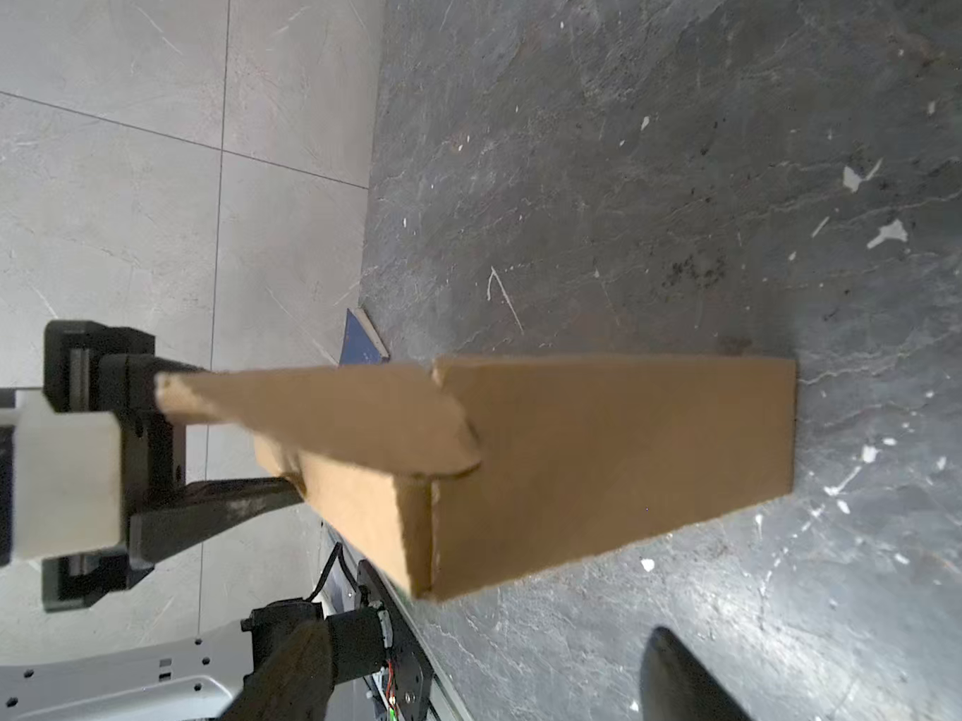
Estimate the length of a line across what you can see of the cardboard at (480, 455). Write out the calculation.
True size ~ 5.1 cm
Opposite edges: (475, 357), (488, 584)
Size in the image = sqrt((488 - 475)**2 + (584 - 357)**2) = 227 px
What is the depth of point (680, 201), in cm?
23.6
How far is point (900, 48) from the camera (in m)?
0.164
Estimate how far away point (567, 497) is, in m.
0.127
